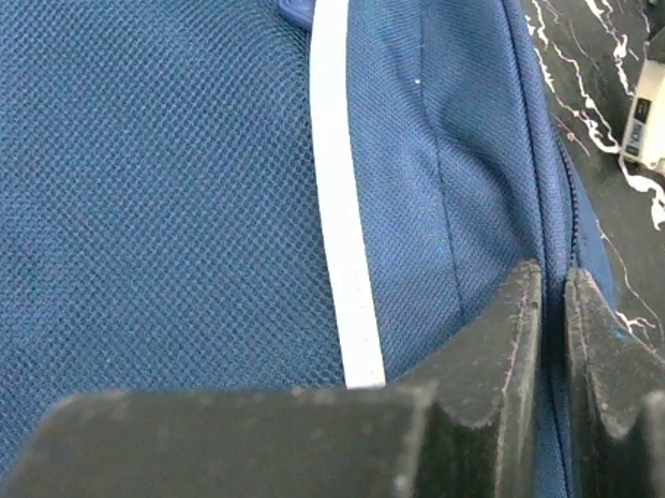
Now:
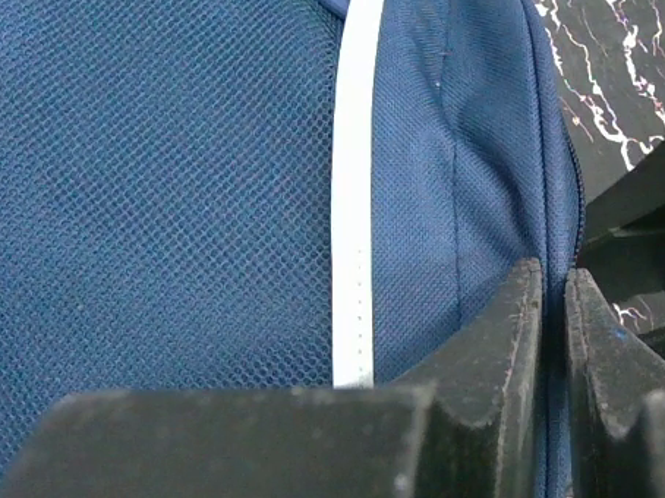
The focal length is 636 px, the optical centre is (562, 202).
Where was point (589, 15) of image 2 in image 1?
[577, 29]
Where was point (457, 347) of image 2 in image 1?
on the gripper
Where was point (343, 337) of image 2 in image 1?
hidden
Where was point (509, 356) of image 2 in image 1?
on the gripper
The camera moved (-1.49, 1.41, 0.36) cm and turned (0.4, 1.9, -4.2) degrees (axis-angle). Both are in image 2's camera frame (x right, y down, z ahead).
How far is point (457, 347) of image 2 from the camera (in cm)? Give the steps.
In image 1: it moves with the camera, so can't triangulate
Depth ≈ 9.3 cm
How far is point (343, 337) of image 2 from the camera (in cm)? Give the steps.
In image 1: hidden, so can't triangulate
Depth ≈ 14.4 cm
